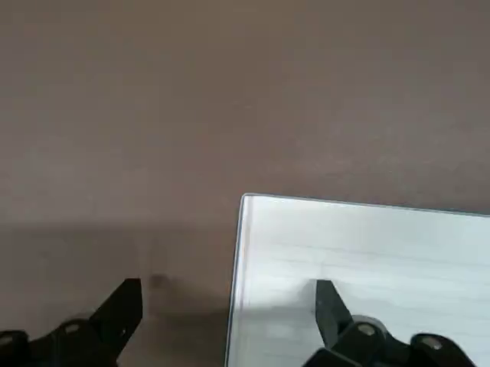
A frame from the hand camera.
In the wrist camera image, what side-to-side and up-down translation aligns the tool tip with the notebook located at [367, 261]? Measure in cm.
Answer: 7 cm to the right, 2 cm up
